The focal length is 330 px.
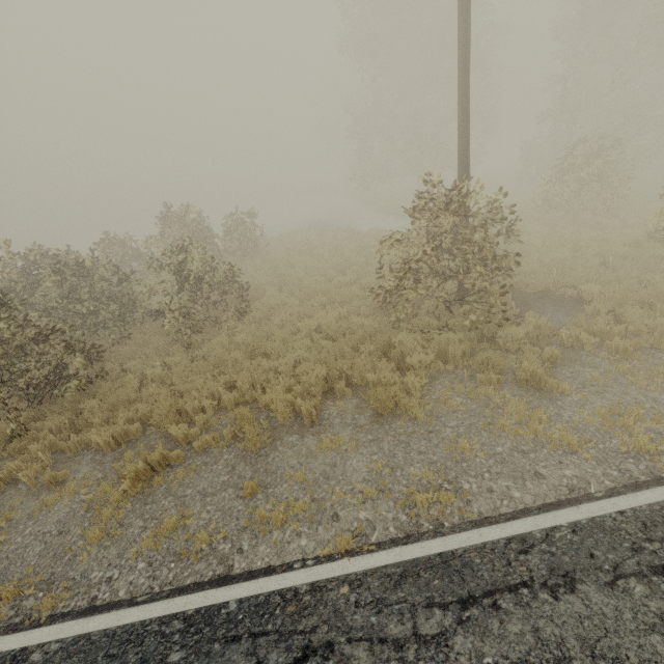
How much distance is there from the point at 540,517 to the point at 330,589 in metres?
2.64

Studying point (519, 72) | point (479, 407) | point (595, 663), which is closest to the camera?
point (595, 663)

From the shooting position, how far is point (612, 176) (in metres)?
13.9

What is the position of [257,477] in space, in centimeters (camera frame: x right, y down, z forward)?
(-122, 239, 545)

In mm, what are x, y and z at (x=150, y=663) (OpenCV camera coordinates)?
(-1845, 3378, 3383)

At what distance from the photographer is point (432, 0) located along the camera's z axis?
78.5ft

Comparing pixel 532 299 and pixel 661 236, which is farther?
pixel 661 236

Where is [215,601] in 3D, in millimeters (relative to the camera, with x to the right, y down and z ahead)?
(-1340, 3090, 3811)

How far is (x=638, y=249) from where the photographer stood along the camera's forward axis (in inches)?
392

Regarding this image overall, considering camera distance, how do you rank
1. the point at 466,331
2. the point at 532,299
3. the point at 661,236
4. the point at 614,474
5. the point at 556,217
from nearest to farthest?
the point at 614,474
the point at 466,331
the point at 532,299
the point at 661,236
the point at 556,217

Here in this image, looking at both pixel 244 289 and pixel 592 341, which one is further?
pixel 244 289

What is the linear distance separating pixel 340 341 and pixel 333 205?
3197cm

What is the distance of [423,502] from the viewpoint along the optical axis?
4445mm

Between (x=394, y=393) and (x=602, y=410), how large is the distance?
3307 millimetres

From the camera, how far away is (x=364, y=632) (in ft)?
10.8

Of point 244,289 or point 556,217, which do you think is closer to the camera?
point 244,289

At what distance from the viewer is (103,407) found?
24.3ft

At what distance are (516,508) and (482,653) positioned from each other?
172 centimetres

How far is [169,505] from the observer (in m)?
5.26

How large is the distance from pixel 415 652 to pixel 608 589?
200cm

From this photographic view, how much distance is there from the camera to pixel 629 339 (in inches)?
252

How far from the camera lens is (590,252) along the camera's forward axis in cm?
1109
